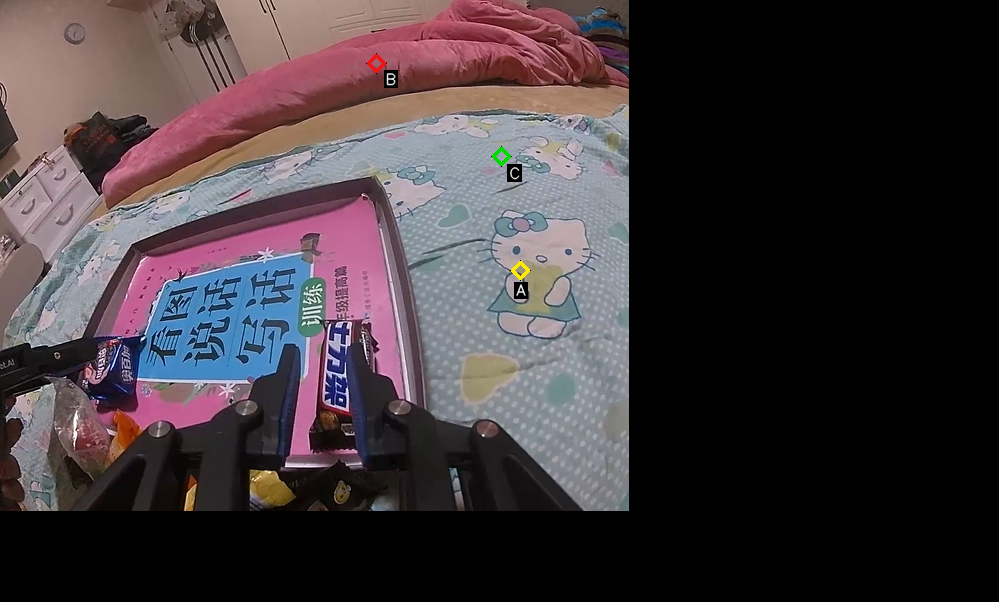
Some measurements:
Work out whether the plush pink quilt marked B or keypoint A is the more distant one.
the plush pink quilt marked B
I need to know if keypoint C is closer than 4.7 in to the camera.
no
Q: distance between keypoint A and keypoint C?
about 6.6 in
